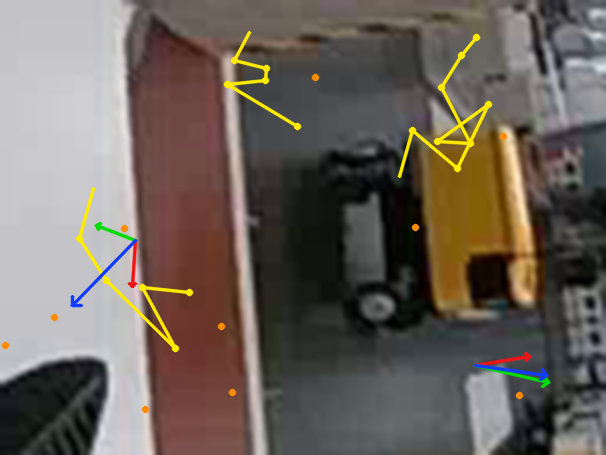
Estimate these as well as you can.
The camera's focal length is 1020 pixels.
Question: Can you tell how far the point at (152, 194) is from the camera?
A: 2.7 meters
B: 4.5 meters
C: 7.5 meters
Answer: A: 2.7 meters

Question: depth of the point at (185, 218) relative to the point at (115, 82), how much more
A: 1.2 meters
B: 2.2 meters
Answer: B: 2.2 meters

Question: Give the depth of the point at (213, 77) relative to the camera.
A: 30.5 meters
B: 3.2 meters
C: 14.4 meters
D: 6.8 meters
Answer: B: 3.2 meters

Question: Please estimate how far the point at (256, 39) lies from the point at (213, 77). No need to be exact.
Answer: 0.3 meters

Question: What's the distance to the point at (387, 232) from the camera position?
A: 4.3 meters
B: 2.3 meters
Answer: A: 4.3 meters

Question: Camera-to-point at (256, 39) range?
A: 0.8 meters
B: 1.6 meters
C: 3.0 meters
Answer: C: 3.0 meters

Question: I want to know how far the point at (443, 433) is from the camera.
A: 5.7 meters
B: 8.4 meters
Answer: A: 5.7 meters

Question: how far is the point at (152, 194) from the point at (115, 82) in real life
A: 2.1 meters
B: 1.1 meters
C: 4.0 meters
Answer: A: 2.1 meters

